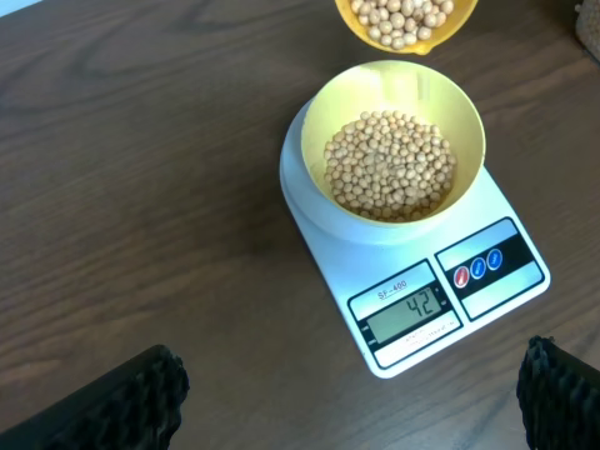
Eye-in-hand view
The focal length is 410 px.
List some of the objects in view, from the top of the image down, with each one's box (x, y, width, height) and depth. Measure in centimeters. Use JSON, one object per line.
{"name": "yellow bowl", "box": [301, 60, 184, 166], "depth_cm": 29.2}
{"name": "white digital kitchen scale", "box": [280, 104, 270, 275], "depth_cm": 29.3}

